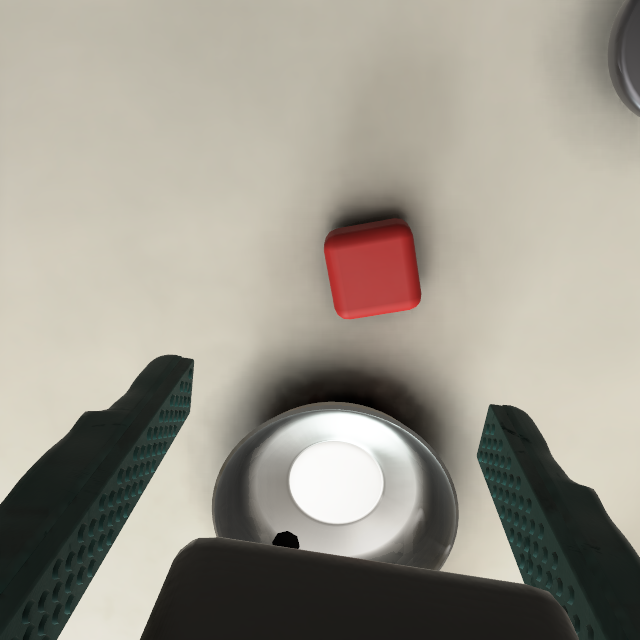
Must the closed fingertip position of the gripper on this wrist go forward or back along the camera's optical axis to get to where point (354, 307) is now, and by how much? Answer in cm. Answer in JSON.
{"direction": "forward", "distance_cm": 16.8}

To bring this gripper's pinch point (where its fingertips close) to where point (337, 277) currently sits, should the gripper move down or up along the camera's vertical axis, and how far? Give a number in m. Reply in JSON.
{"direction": "up", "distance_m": 0.048}

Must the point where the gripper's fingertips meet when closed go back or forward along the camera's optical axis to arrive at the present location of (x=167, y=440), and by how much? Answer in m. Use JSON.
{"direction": "back", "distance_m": 0.020}

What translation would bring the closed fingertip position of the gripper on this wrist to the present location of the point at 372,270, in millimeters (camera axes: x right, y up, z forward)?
(24, 51, 161)

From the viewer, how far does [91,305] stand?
0.38 meters

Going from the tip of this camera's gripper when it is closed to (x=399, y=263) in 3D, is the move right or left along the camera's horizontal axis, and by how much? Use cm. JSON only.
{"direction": "right", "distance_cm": 3.8}

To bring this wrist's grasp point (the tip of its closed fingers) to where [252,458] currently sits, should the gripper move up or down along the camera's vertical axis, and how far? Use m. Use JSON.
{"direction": "down", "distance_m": 0.065}

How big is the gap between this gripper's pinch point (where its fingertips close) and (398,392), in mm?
226

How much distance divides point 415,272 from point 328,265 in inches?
1.89

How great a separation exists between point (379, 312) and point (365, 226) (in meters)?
0.05

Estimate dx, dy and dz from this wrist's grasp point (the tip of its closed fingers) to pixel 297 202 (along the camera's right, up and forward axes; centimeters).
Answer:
(-1.8, 9.4, 18.7)

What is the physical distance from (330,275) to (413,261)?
0.05 meters

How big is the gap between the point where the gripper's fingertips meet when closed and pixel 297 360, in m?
0.22

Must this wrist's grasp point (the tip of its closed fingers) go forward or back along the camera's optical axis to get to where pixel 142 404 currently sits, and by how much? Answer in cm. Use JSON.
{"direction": "back", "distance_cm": 3.3}

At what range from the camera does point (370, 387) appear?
387 mm

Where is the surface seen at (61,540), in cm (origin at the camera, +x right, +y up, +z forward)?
(-3.9, -3.3, 9.1)

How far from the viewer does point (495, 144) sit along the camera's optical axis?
0.34 m

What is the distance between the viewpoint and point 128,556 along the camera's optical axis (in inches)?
17.19

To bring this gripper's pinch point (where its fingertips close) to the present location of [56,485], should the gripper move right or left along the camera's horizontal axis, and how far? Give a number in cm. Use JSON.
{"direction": "left", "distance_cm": 4.9}

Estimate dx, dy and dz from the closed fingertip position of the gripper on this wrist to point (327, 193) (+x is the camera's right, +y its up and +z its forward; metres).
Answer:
(0.000, 0.099, 0.185)
